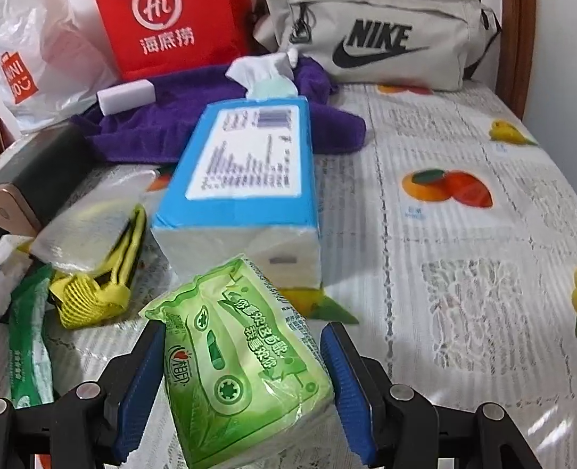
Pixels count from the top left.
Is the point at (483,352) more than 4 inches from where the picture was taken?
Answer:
Yes
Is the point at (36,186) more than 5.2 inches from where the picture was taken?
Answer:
Yes
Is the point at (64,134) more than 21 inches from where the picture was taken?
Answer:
No
